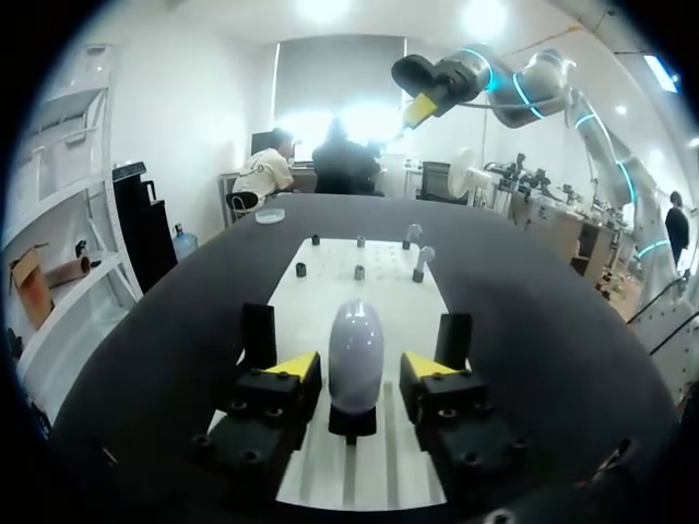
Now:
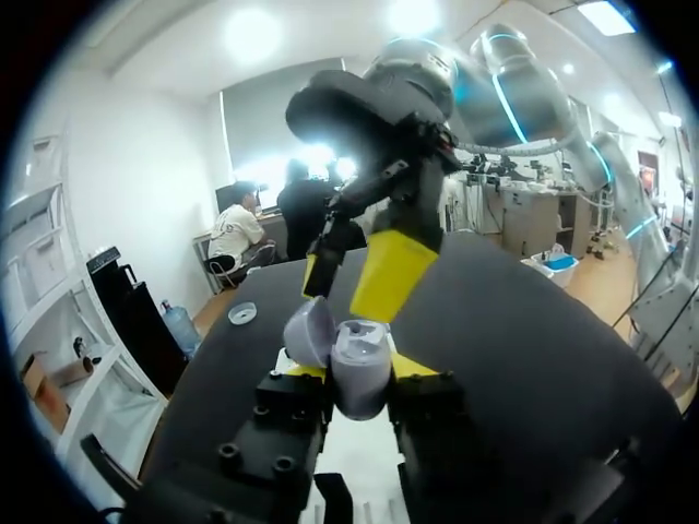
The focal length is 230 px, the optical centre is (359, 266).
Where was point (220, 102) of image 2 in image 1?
[275, 53]
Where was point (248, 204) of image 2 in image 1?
[283, 151]
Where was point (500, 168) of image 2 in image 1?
[534, 180]
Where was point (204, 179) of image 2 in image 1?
[243, 122]
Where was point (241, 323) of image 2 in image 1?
[267, 223]
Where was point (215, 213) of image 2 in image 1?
[247, 155]
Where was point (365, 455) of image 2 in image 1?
[390, 331]
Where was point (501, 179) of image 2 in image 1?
[532, 191]
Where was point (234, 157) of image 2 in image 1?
[277, 108]
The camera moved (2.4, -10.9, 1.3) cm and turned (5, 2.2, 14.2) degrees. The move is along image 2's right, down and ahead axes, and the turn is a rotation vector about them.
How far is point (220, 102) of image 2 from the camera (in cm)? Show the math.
In image 1: (275, 53)
Lens distortion: too large to triangulate
Depth by eye ≈ 193.0 cm
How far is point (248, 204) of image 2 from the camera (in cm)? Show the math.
In image 1: (283, 151)
Lens distortion: too large to triangulate
Depth by eye ≈ 169.1 cm
